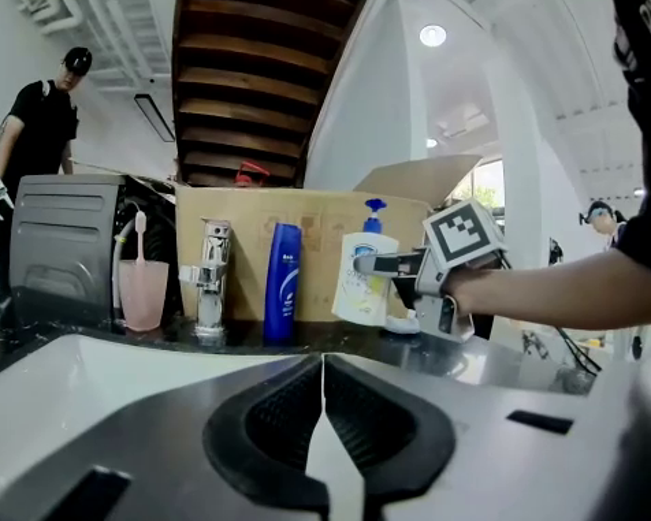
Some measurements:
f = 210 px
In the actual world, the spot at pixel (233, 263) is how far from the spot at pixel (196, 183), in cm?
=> The distance is about 233.8 cm.
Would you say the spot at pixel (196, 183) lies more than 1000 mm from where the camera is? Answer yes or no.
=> yes
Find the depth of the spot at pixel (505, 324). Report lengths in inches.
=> That's 24.7 in.
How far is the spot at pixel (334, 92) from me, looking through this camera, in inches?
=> Its depth is about 67.1 in.
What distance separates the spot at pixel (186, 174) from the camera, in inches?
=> It's roughly 78.8 in from the lens.
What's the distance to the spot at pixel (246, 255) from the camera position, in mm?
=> The camera is 355 mm from the spot at pixel (246, 255).
